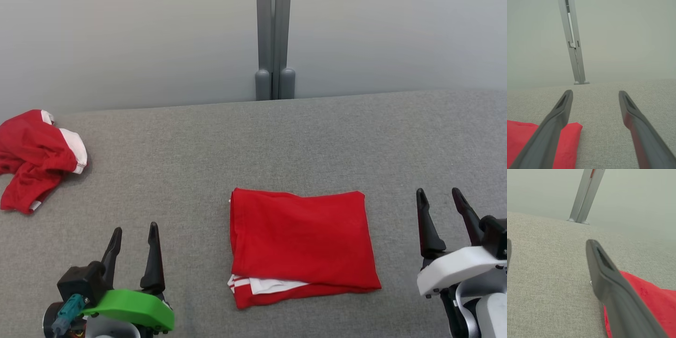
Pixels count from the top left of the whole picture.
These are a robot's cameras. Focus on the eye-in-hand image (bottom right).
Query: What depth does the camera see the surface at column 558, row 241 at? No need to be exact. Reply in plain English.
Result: From the lens, the surface at column 558, row 241 is about 372 millimeters away.
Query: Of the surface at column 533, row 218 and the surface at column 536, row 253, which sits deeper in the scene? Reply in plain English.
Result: Between the surface at column 536, row 253 and the surface at column 533, row 218, the one that lies farther from the camera is the surface at column 533, row 218.
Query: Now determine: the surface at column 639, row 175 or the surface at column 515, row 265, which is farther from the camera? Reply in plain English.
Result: Between the surface at column 515, row 265 and the surface at column 639, row 175, the one that lies farther from the camera is the surface at column 639, row 175.
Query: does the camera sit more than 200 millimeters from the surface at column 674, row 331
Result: yes
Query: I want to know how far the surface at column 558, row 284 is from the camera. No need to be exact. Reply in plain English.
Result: The distance between the lens and the surface at column 558, row 284 is 280 millimeters.
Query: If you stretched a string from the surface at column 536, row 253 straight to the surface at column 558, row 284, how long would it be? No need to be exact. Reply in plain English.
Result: Going straight from the surface at column 536, row 253 to the surface at column 558, row 284 covers 76 millimeters.
